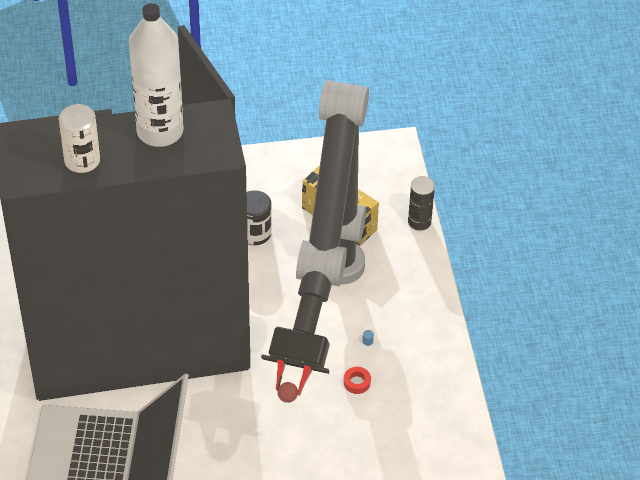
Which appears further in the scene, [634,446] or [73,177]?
[634,446]

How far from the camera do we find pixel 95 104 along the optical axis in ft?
17.772

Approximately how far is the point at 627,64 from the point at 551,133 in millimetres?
373

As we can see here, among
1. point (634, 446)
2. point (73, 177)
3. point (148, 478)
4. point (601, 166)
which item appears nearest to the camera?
point (73, 177)

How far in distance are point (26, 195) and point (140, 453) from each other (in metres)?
0.649

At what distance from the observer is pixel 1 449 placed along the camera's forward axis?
12.595 ft

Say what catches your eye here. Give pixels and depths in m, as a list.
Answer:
- bottle [156, 79]: 3.361 m

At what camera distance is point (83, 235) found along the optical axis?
353.2 cm

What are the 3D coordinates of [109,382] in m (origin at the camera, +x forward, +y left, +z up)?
(3.912, 0.439, -0.297)

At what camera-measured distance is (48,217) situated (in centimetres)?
347.3

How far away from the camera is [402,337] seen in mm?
4033

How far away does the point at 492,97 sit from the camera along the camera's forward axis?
5.458 meters

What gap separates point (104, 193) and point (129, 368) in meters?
0.560

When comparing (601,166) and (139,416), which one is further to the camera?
(601,166)

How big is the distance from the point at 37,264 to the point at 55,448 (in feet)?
1.500

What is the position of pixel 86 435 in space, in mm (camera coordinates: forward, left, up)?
(3848, 479, -401)

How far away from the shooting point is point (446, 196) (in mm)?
5217

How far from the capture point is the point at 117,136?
3.515m
